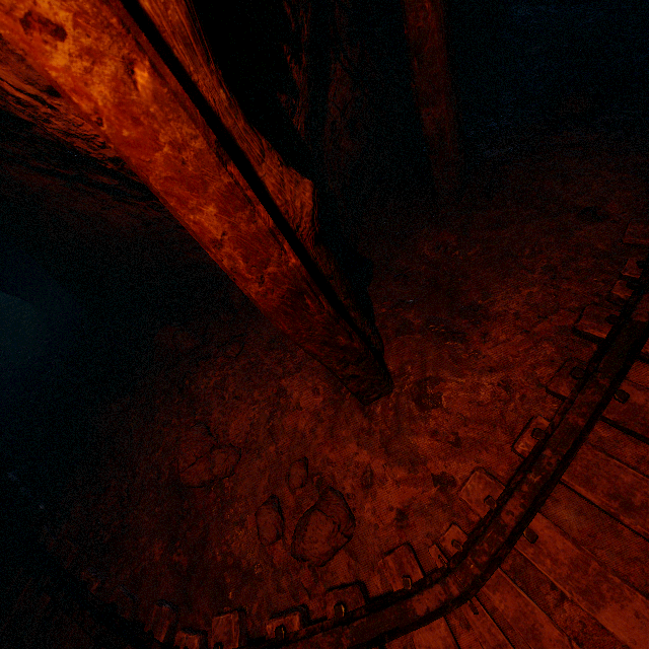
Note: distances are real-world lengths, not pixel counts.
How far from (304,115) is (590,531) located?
2.83m

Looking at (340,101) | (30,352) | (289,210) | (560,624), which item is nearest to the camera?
(289,210)

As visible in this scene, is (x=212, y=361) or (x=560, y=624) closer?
(x=560, y=624)

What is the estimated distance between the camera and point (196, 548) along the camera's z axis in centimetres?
222

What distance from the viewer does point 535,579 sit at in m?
1.49

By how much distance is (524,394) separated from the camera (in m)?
1.92

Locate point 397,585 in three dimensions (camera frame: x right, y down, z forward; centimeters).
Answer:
(37, 132, 164)

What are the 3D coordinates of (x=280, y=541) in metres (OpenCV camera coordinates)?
(-0.28, 1.40, 2.09)

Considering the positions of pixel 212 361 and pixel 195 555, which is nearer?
pixel 195 555

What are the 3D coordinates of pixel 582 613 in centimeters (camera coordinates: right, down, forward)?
(111, 124, 139)

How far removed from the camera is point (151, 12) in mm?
757

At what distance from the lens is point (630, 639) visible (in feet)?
4.14

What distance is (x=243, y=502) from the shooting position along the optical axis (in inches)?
89.0

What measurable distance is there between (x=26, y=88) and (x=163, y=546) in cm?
285

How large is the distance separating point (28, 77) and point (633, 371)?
135 inches

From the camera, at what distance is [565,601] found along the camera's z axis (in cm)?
143

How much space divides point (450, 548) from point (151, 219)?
3.37m

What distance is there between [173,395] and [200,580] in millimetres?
1411

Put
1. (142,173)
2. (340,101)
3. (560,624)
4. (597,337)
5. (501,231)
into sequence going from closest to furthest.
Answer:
(142,173) < (560,624) < (597,337) < (501,231) < (340,101)

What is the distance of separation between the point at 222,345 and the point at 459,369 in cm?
212

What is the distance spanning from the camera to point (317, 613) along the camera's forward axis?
1842 millimetres

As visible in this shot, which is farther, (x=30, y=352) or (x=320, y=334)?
(x=30, y=352)

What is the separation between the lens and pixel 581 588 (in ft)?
4.52
